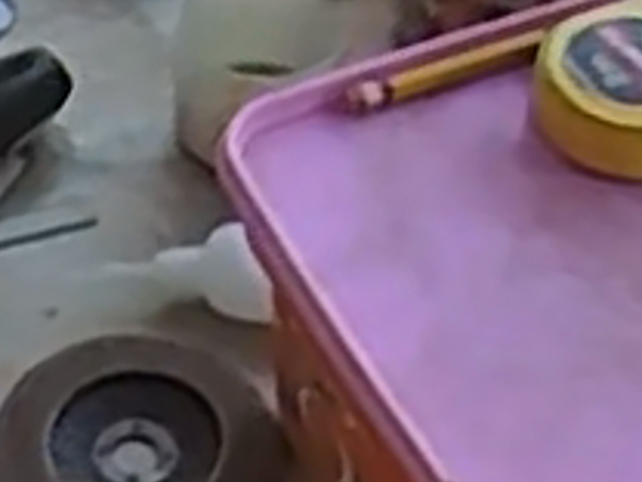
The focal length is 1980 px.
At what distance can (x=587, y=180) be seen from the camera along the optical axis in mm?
596

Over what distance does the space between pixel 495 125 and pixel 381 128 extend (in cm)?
3.5

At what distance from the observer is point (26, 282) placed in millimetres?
718

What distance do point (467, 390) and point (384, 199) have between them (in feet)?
0.25

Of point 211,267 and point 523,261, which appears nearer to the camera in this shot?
point 523,261

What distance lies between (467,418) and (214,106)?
0.25 meters

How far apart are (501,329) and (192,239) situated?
179 millimetres

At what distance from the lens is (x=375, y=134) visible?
609mm

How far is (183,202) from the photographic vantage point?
742 mm

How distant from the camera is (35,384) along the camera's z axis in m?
0.67

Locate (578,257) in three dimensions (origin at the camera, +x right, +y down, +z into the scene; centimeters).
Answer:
(7.5, 0.5, 57.9)

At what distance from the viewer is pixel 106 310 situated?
27.97 inches

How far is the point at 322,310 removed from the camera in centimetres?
54.2

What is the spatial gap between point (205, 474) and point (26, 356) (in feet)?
0.28

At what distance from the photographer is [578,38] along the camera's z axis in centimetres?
60.1

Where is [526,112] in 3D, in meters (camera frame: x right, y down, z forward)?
(0.063, -0.039, 0.609)

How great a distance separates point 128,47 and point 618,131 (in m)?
0.26

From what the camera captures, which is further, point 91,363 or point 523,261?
point 91,363

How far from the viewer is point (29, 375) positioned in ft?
2.19

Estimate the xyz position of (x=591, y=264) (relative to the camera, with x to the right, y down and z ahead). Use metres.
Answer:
(0.078, 0.007, 0.576)
